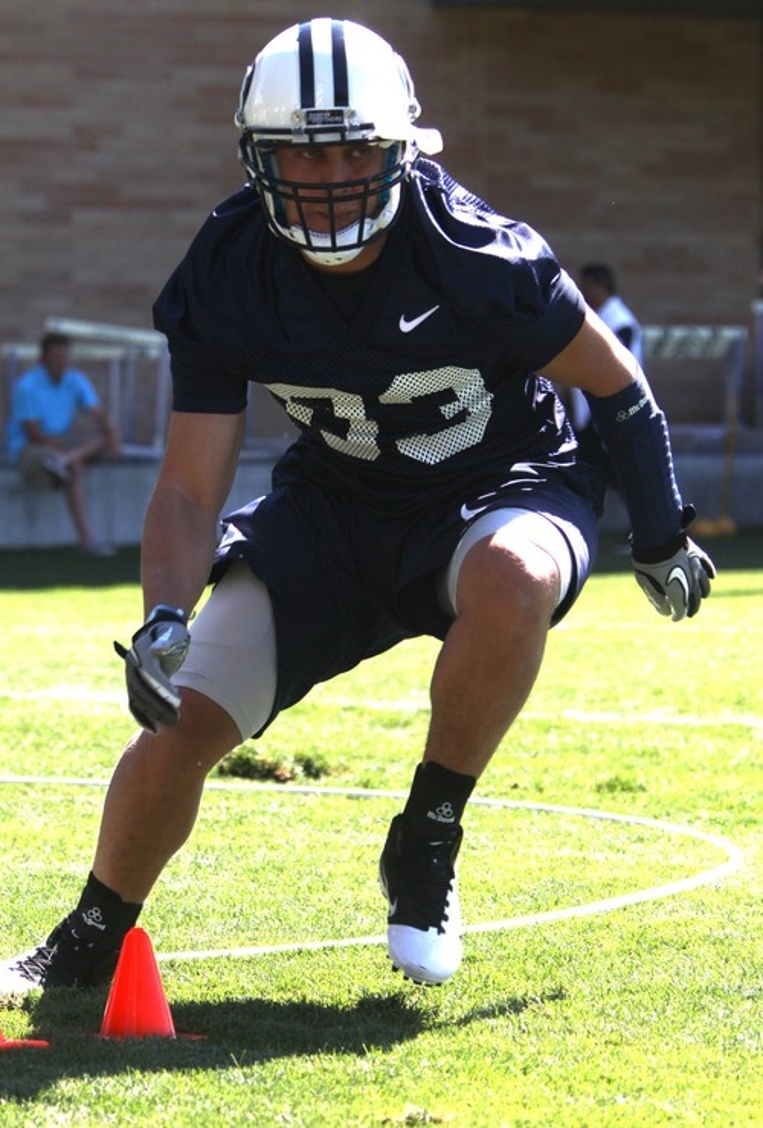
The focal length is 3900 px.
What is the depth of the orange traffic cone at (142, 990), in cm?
742.6
